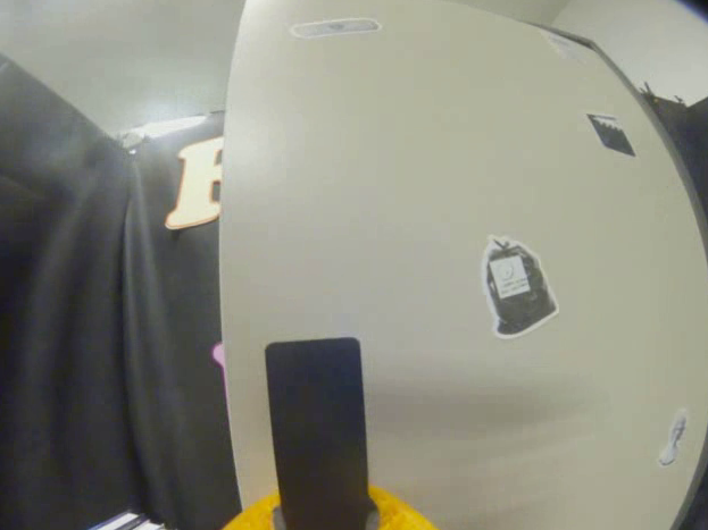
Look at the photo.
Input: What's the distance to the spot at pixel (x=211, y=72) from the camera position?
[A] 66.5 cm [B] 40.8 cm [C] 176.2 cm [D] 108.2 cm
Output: [C]
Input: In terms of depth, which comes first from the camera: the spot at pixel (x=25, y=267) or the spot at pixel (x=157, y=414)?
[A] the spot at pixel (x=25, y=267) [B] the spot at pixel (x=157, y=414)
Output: [A]
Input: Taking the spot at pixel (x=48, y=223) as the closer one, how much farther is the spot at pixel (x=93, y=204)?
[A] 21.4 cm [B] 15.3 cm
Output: [B]
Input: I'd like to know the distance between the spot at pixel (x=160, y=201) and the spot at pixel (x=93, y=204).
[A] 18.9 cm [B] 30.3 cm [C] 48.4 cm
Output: [A]
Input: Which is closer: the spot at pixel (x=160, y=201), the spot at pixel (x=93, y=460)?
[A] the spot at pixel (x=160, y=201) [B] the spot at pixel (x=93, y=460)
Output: [B]
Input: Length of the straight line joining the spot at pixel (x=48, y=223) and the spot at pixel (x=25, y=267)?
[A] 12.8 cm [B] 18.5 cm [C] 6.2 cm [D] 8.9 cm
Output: [A]
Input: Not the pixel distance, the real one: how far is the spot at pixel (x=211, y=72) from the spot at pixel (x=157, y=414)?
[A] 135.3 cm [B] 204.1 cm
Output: [B]
